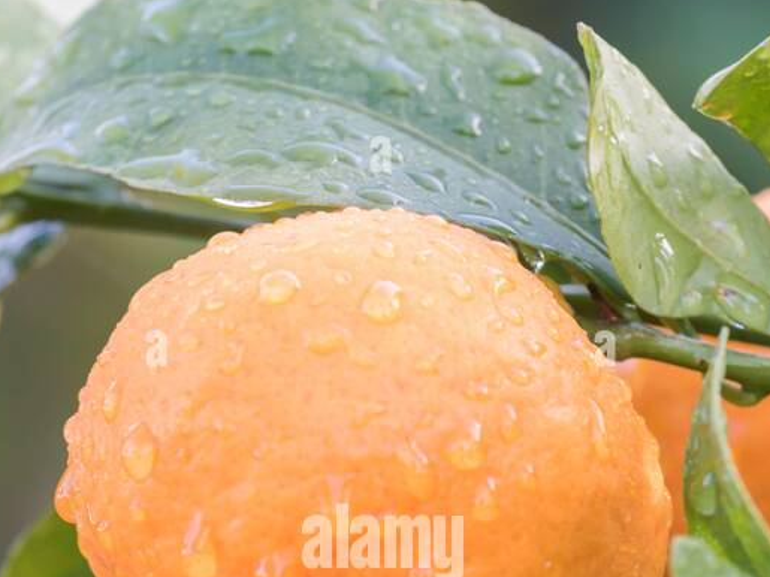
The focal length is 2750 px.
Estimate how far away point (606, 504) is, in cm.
27.3
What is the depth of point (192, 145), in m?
0.279
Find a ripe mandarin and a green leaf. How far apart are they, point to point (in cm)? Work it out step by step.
Ripe mandarin: pixel (317, 479), depth: about 26.3 cm
Green leaf: pixel (319, 99), depth: about 28.9 cm
Difference in the image plane: about 4.1 cm
Depth difference = 28.9 - 26.3 = 2.6 cm
Straight-line distance = sqrt(difference in the image plane^2 + depth difference^2) = sqrt(4.1^2 + 2.6^2) = 4.9 cm
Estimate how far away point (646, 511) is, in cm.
27.9
